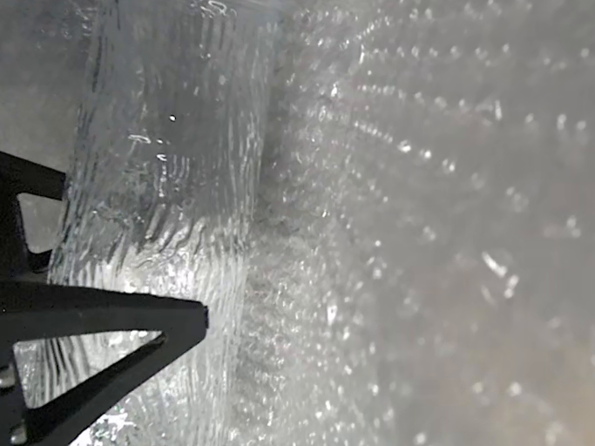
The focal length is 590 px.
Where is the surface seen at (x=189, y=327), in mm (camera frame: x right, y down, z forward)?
(-35, 35, 225)

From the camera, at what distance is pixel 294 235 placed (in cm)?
25.8

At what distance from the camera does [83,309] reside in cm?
20.7

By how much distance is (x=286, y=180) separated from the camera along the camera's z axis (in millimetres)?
261

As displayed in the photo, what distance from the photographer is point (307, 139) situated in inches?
9.92

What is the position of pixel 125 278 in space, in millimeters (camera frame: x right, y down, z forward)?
(-60, 19, 242)

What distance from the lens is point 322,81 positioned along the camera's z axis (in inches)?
9.66

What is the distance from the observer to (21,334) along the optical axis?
7.86 inches

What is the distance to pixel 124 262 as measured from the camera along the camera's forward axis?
24.3 centimetres

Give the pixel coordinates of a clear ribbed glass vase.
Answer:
[165, 217]

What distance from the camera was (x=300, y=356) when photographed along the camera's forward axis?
26.1cm
